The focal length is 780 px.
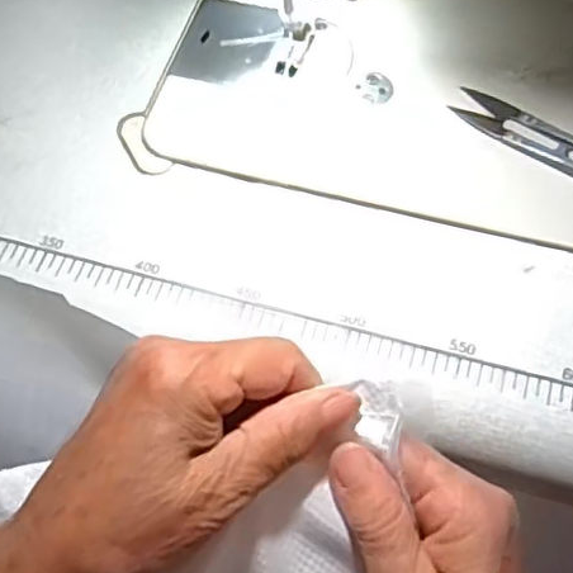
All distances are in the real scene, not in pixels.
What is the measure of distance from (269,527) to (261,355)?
0.063 metres

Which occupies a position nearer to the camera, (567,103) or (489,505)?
(489,505)

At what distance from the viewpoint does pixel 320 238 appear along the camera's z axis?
0.373 m

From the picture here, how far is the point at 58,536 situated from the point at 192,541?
0.040m

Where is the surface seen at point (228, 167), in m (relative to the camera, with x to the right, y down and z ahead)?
(-0.030, -0.061, 0.397)

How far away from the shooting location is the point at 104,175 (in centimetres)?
39.3

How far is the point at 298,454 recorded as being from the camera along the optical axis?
260 mm

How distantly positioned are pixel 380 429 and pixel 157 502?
83 mm

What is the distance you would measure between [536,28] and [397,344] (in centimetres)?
20.5

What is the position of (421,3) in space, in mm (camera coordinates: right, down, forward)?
(77, -161, 434)

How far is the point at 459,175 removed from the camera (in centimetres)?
38.7

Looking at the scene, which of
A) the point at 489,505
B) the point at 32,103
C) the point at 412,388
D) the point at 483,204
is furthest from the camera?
the point at 32,103

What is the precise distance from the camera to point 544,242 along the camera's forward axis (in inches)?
14.41

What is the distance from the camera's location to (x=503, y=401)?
334mm

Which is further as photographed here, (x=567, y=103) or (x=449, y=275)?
(x=567, y=103)

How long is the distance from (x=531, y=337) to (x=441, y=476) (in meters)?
0.102

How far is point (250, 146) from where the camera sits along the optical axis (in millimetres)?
400

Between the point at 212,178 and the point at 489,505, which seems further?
the point at 212,178

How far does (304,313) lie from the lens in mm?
356

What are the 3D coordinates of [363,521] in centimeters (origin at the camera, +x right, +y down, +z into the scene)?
(2.6, 8.0, 26.6)

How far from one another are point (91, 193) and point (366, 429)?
19.5cm

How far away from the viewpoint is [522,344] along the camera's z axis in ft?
1.120

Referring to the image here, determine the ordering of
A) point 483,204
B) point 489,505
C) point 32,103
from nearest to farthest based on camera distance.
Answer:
point 489,505, point 483,204, point 32,103
